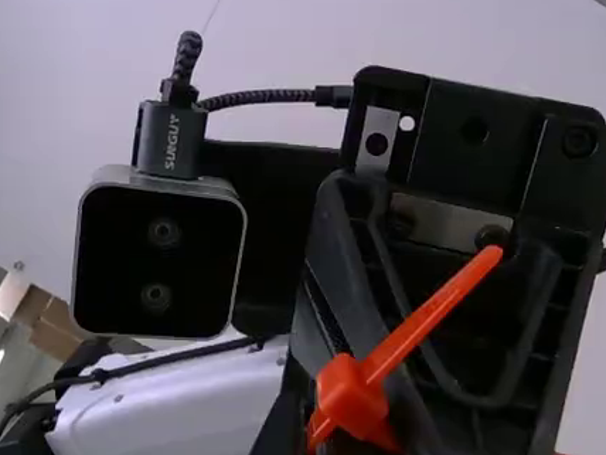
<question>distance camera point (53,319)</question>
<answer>284.6cm</answer>
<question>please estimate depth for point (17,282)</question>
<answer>282.7cm</answer>
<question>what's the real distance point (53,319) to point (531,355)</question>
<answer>308.2cm</answer>
